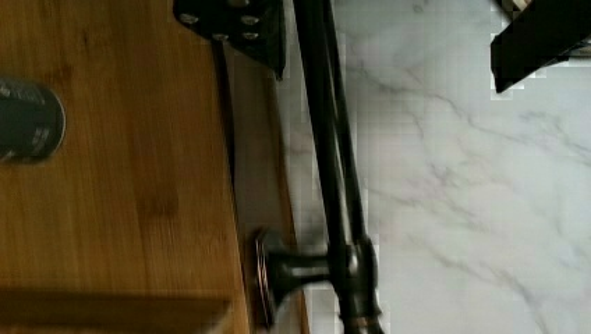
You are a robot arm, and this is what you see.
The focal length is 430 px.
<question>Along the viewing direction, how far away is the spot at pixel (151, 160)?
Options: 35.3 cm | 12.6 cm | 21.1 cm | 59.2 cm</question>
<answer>21.1 cm</answer>
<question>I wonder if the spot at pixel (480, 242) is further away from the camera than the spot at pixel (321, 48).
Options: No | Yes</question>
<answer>Yes</answer>
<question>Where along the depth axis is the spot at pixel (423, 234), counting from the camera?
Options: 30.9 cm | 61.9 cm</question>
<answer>30.9 cm</answer>
